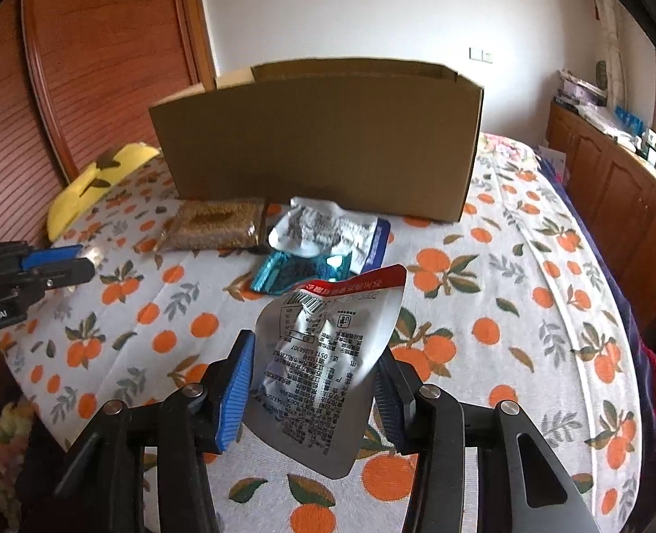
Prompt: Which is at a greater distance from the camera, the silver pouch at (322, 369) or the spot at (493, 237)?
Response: The spot at (493, 237)

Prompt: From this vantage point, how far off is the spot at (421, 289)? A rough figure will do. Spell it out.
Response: Eighteen centimetres

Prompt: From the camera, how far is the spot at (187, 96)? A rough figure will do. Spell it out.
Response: Nineteen centimetres

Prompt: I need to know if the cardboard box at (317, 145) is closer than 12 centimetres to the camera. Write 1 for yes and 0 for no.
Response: 0

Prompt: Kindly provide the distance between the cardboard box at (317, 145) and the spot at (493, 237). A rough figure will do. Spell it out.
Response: Seventeen centimetres

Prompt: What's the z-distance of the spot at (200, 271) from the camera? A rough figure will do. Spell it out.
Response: Twenty-one centimetres

